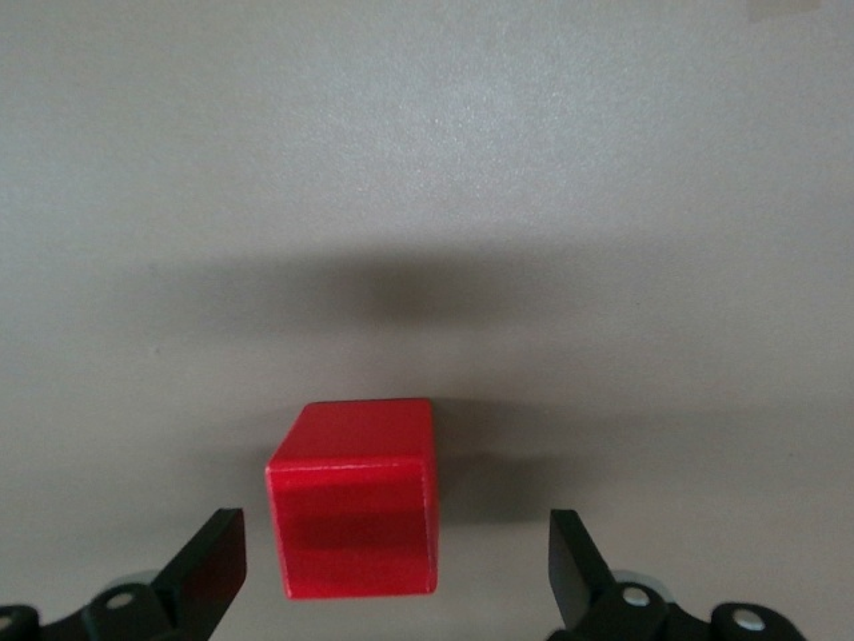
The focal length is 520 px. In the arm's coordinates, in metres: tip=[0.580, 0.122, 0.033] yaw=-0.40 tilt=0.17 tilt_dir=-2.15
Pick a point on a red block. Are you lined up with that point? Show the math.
Red block: pixel (354, 497)
Spot straight below the gripper: (398, 522)
Error right in the image ≈ -0.012 m
Error up in the image ≈ 0.016 m
Image right, in the arm's axes = (cos(yaw), sin(yaw)) = (cos(-0.40), sin(-0.40)) = (0.921, -0.389)
Image up, in the arm's axes = (-sin(yaw), cos(yaw)) = (0.389, 0.921)
Move = error right * image right + error up * image up = -0.012 * (0.921, -0.389) + 0.016 * (0.389, 0.921) = (-0.005, 0.019) m
Target = tip + move = (0.580, 0.122) + (-0.005, 0.019) = (0.575, 0.141) m
Distance to move = sqrt((-0.005)^2 + 0.019^2) = 0.01965 m
Lined up (within 0.02 m)? 0.01965 < 0.02, so yes
